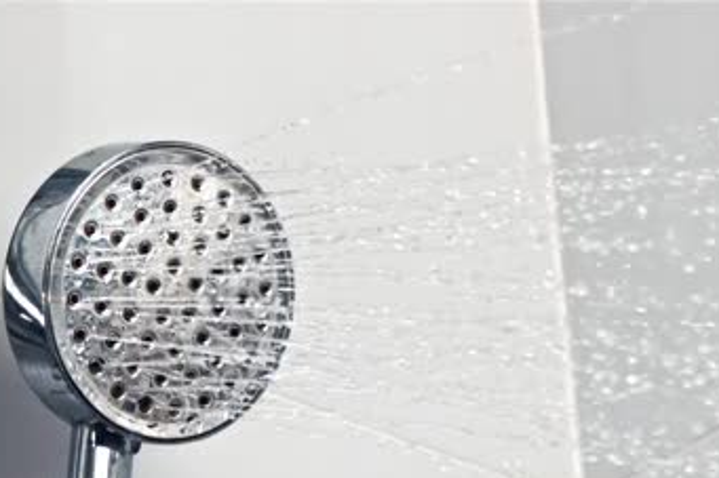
> Jaw opening for the shower head face plate near (169, 291) (mm)? A rough figure will do. Just the number.
87
> Could you estimate how far the shower head face plate near (169, 291) is from the camera (mm)? A rough figure will do. Just the number.
796
